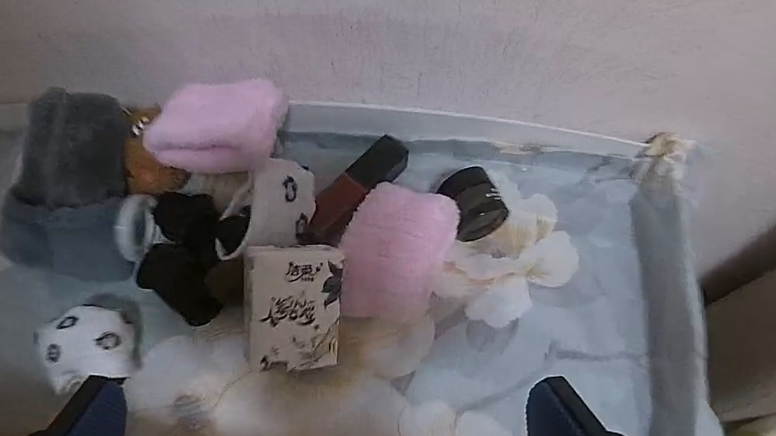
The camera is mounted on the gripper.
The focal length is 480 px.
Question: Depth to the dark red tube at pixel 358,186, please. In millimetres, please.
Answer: 287 mm

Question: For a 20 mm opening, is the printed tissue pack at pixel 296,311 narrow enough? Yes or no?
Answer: No

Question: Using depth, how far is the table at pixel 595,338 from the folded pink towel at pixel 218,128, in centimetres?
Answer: 25.1 cm

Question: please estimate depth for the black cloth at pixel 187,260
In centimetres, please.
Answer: 26.5 cm

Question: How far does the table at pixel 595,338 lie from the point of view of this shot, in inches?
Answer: 9.9 in

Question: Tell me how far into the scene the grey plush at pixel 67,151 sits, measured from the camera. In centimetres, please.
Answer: 24.0 cm

